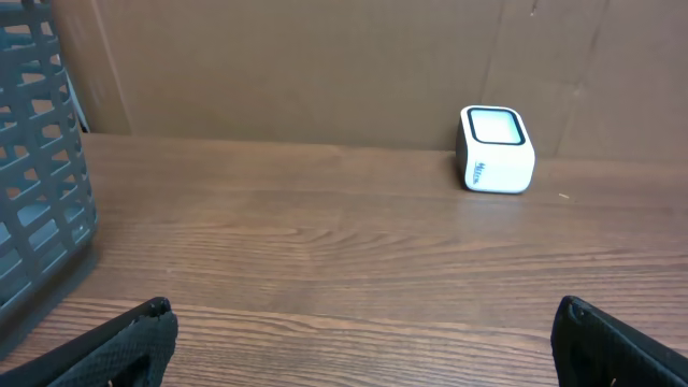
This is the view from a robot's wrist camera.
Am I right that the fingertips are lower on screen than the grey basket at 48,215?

Yes.

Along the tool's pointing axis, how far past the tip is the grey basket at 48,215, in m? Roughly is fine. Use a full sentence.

The forward offset of the grey basket at 48,215 from the gripper's fingertips along the gripper's axis is 0.17 m.

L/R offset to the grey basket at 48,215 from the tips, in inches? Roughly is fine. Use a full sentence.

The sideways correction needed to align the end effector with the grey basket at 48,215 is 9 in to the left.

